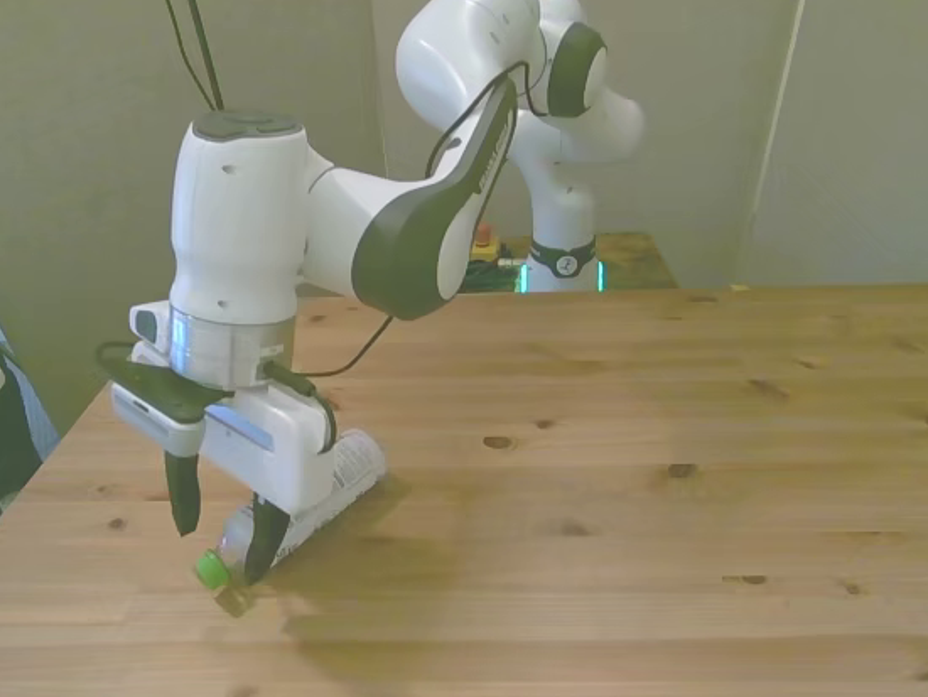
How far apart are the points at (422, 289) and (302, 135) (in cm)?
12.9
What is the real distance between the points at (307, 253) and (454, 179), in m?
0.123
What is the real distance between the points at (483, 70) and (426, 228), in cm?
19.6
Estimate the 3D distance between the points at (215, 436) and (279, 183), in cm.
19.6
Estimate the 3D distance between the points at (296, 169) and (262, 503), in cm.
23.9
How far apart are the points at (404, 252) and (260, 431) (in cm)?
15.9
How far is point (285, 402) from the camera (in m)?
0.449
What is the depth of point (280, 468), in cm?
44.6
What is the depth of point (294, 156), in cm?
42.3
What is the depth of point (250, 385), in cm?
46.2
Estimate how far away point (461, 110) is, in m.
0.553
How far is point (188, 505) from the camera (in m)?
0.562
